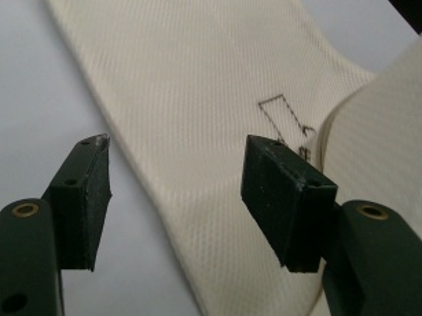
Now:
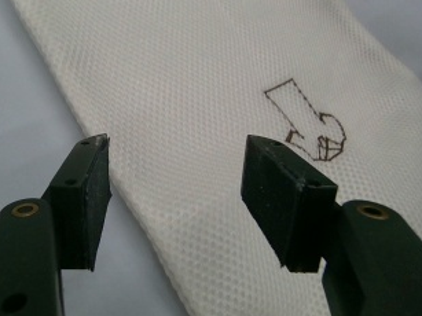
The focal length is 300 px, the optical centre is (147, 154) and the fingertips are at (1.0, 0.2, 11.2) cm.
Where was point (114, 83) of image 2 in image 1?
[133, 84]
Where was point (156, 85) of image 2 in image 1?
[167, 90]
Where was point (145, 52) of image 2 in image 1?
[159, 61]
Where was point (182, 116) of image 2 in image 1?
[188, 116]
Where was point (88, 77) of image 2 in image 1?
[112, 78]
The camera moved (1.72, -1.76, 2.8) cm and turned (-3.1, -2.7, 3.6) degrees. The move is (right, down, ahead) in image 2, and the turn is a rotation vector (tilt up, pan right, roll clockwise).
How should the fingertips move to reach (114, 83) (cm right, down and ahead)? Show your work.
Same point in image 1: (133, 84)
Lens distortion: small
With the camera's turn undone = (133, 84) rotated by (3.1, 2.7, -3.6) degrees = (142, 67)
Disparity in x = 142 − 114 = 28 px
Pixels from centre = 142 − 147 = -5 px
Depth = (focal length × move right − pixels from centre × move ahead) / disparity = (300 × 1.72 − (-5) × 2.8) / 28 = (516 − (-14)) / 28 = 530 / 28 = 18.9 cm
Right of the camera = (x − centre x) × depth / focal length = (114 − 147) × 18.9 / 300 = -2.1 cm
Down from the camera = (y − centre y) × depth / focal length = (83 − 154) × 18.9 / 300 = -4.5 cm
From the fingertips = (right, down, depth) − fingertips = (-2.1, -4.5, 18.9) − (1.0, 0.2, 11.2) = (-3.1, -4.7, 7.7) cm
Is that point where the fingertips would close? no
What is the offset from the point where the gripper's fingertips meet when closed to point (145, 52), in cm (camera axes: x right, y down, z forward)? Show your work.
Same point in image 1: (159, 61)
Lens distortion: small
With the camera's turn undone = (159, 61) rotated by (3.1, 2.7, -3.6) degrees = (167, 42)
Disparity in x = 167 − 145 = 22 px
Pixels from centre = 167 − 147 = 20 px
Depth = (focal length × move right − pixels from centre × move ahead) / disparity = (300 × 1.72 − 20 × 2.8) / 22 = (516 − 56) / 22 = 460 / 22 = 20.9 cm
Right of the camera = (x − centre x) × depth / focal length = (145 − 147) × 20.9 / 300 = -0.1 cm
Down from the camera = (y − centre y) × depth / focal length = (52 − 154) × 20.9 / 300 = -7.1 cm
From the fingertips = (right, down, depth) − fingertips = (-0.1, -7.1, 20.9) − (1.0, 0.2, 11.2) = (-1.1, -7.3, 9.7) cm
Is that point where the fingertips would close? no
